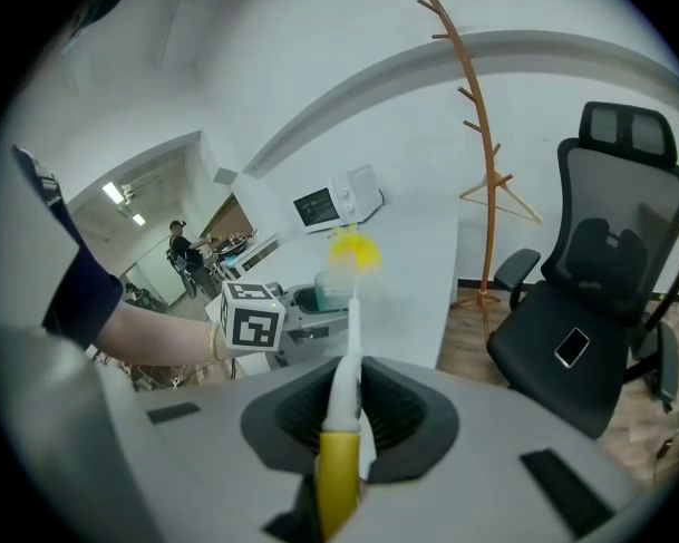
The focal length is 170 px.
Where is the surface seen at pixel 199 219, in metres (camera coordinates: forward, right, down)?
(3.711, -3.747, -1.390)

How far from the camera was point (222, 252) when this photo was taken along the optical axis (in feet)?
4.791

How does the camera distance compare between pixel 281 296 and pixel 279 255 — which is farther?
pixel 279 255

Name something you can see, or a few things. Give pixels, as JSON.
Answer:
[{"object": "bottle brush", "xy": [347, 370]}]

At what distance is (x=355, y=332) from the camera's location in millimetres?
126

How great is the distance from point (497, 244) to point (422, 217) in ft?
2.075

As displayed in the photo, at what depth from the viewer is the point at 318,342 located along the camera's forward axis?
31.6 centimetres

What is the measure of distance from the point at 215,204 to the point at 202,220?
157.0 centimetres

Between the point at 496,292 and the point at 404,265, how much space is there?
1079mm

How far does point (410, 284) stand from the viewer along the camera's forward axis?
34.4 centimetres

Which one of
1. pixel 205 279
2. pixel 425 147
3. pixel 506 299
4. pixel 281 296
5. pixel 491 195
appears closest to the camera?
pixel 281 296

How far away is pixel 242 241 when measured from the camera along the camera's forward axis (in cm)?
152.0

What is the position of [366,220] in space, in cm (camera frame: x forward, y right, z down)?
(82.3, 13.3, -26.0)

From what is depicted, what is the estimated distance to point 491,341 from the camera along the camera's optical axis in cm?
39.9

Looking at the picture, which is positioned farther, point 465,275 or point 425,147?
point 465,275

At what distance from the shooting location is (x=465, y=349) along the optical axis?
0.754m

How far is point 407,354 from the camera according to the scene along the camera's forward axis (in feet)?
0.745

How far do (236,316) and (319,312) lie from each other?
4.39 inches
